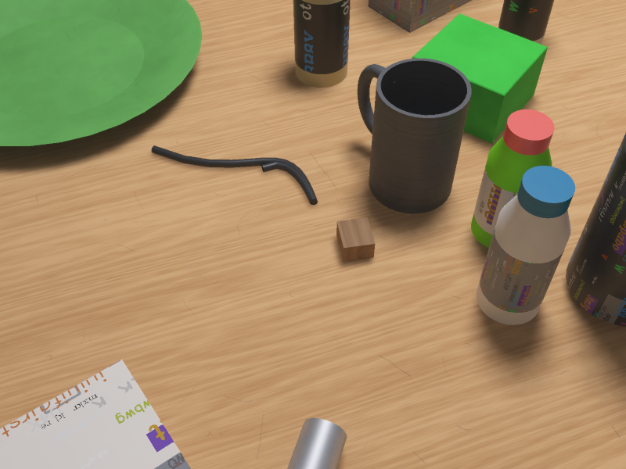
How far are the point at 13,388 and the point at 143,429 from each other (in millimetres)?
134

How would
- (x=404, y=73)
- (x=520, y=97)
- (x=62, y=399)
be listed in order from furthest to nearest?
(x=520, y=97) → (x=404, y=73) → (x=62, y=399)

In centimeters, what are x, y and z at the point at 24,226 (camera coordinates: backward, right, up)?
(-54.7, -22.0, 0.6)

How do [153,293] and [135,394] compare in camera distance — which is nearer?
[135,394]

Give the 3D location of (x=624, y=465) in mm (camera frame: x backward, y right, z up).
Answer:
(-424, 185, -137)

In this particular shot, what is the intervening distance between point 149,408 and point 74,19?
479mm

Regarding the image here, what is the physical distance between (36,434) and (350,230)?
0.250m

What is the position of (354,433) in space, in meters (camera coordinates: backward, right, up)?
(-0.438, 0.025, -0.122)

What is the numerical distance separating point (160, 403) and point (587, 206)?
0.351 meters

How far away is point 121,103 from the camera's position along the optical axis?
625 mm

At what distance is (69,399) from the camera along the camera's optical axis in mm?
384

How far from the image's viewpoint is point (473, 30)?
61.8 centimetres

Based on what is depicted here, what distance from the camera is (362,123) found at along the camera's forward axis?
2.036 feet

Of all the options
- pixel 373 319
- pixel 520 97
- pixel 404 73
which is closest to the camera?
pixel 373 319

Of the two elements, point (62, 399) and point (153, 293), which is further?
point (153, 293)

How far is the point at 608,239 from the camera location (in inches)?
17.31

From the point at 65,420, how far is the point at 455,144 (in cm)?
31.3

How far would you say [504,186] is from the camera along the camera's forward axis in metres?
0.482

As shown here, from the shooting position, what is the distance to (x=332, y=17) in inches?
23.53

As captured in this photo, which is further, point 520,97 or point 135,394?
point 520,97

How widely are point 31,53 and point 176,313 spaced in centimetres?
34.0

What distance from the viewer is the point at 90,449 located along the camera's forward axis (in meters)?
0.367

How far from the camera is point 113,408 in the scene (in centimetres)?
38.1
